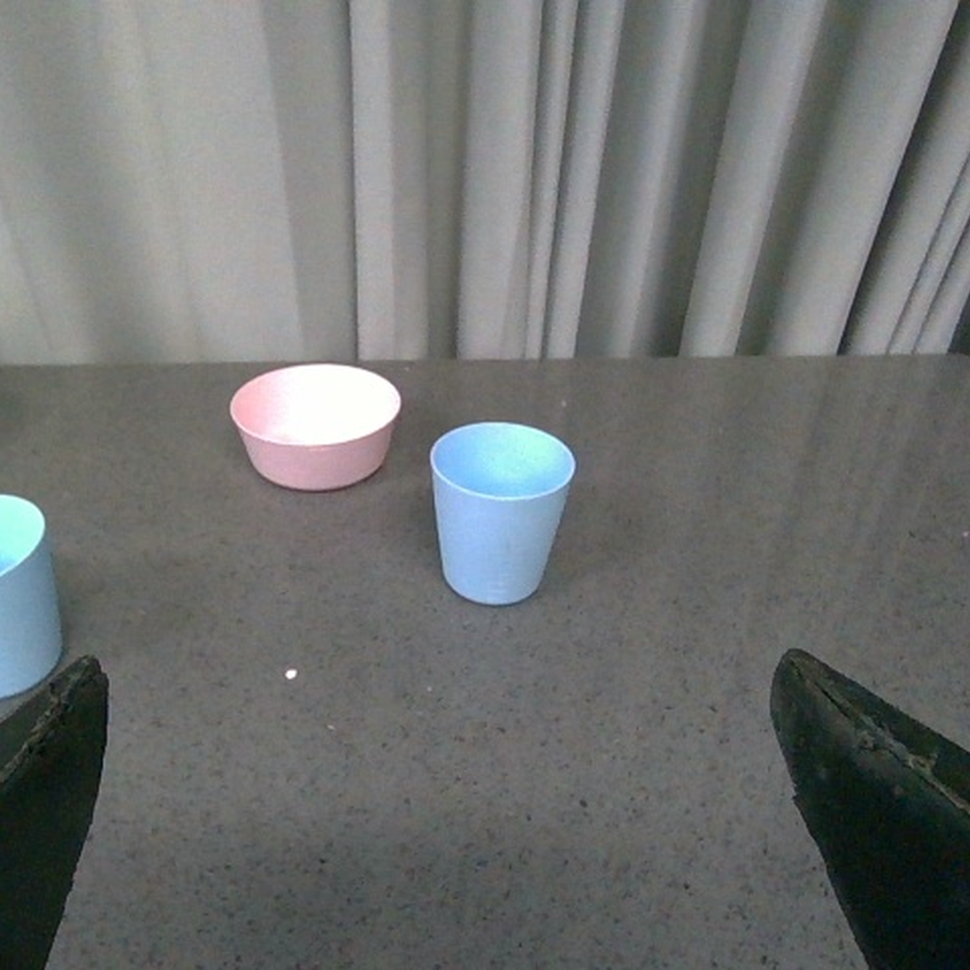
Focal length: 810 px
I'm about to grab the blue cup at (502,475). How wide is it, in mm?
approximately 66 mm

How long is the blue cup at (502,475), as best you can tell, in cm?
approximately 10.2 cm

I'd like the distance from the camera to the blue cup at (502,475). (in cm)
approximately 47.7 cm

